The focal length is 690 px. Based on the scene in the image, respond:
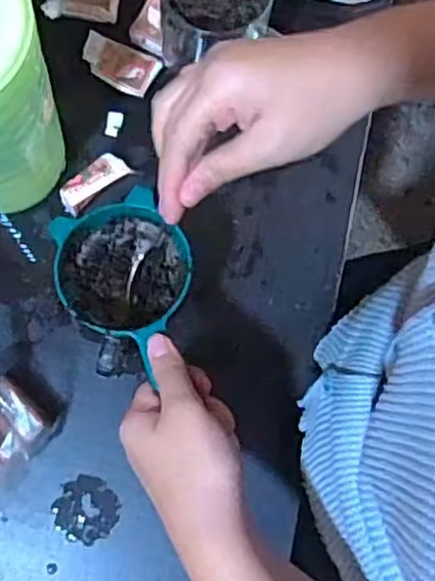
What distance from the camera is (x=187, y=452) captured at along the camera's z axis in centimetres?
35.7

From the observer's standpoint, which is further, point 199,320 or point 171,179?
point 199,320

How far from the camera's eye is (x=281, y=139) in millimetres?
341

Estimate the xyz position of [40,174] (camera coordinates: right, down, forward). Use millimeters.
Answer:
(-136, -89, 516)

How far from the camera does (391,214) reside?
135.1cm

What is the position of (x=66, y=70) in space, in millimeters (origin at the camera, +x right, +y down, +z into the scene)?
(-128, -185, 565)

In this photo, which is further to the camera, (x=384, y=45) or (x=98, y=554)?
(x=98, y=554)

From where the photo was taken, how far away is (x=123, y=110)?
1.864 ft

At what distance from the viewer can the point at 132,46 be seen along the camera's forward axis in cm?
56.7

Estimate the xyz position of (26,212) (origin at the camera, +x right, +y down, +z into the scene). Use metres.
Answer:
(-0.155, -0.063, 0.546)

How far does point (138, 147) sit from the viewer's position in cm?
55.3

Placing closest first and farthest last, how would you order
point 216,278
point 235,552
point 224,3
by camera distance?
point 235,552, point 224,3, point 216,278

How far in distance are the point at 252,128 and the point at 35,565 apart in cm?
35.6

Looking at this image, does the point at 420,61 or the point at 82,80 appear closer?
the point at 420,61

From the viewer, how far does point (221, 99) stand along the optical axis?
1.084 ft

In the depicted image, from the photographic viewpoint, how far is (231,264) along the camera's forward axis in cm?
55.6

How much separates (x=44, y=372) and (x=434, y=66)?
34.6cm

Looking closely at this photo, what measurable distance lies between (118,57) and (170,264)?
20.6 centimetres

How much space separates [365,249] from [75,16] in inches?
33.93

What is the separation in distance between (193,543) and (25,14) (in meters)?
0.29

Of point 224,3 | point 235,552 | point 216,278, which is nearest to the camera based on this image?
point 235,552

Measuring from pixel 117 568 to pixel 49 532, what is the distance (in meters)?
0.06

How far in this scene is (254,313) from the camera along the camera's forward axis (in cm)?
54.4
